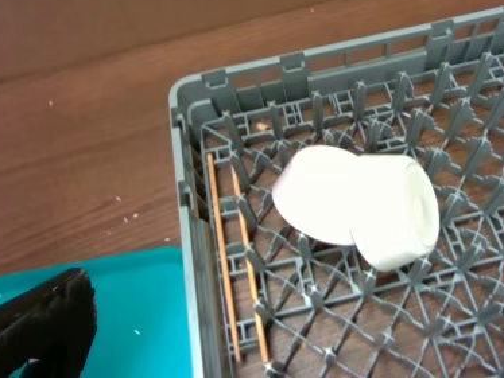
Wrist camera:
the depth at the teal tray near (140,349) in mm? 460 mm
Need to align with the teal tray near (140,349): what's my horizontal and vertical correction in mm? 171 mm to the left, 328 mm down
